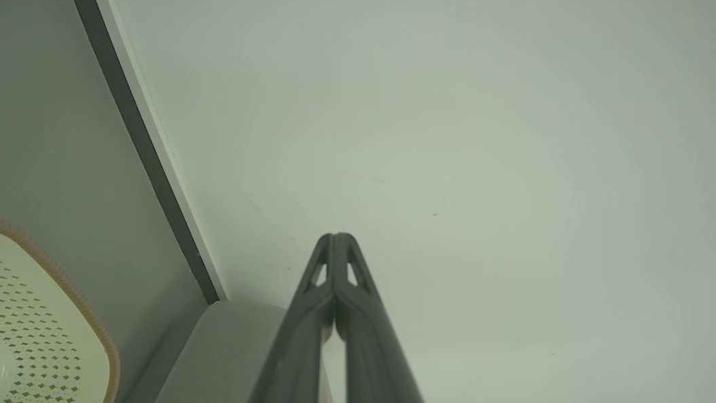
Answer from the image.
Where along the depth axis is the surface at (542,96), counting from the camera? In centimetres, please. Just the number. 51.4
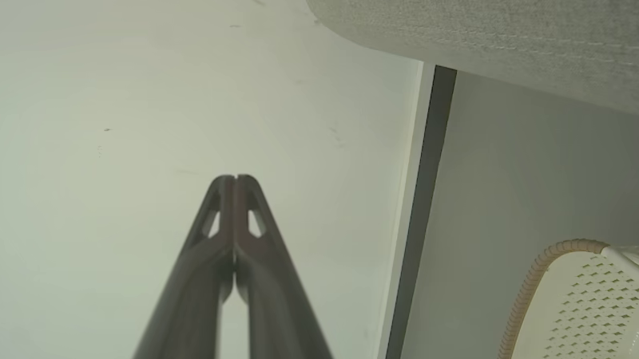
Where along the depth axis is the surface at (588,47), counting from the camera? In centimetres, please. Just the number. 16.4
